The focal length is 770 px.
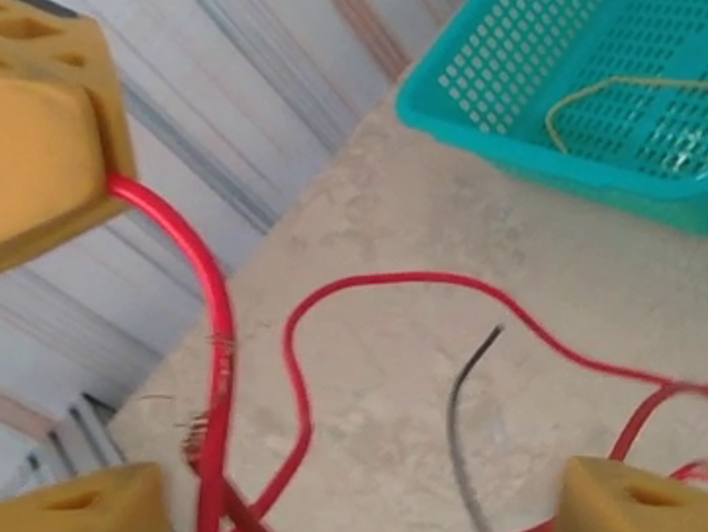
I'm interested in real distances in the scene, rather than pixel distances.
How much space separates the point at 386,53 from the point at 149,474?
79.0 cm

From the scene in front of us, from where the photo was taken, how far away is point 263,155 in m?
0.79

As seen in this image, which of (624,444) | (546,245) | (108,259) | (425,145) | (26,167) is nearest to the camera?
(26,167)

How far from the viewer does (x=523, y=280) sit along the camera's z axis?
1.828 ft

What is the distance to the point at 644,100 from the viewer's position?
0.58m

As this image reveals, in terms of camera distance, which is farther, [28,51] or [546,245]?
[546,245]

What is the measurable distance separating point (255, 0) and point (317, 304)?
0.983 ft

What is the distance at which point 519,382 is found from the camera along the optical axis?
1.693ft

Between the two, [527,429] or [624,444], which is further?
[527,429]

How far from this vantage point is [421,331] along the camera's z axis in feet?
1.92

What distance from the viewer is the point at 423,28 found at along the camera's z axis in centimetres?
85.1

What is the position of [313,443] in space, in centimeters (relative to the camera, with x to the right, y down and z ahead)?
(-3.0, 13.2, 58.6)

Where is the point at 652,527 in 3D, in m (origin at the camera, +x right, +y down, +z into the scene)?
(0.029, 0.025, 0.075)

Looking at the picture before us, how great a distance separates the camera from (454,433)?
52.4 centimetres

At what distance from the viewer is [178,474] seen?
64.5 cm

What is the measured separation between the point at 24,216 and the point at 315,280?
57.9cm

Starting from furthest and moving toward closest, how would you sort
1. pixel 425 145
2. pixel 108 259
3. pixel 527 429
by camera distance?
pixel 108 259 → pixel 425 145 → pixel 527 429

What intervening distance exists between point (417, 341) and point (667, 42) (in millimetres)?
306

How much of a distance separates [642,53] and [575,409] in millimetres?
297

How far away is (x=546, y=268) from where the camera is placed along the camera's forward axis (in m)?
0.55

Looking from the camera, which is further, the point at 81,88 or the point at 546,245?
the point at 546,245

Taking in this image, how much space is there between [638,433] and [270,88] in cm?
48.6

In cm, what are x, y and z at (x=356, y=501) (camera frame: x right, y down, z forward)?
(0.2, 16.1, 53.8)
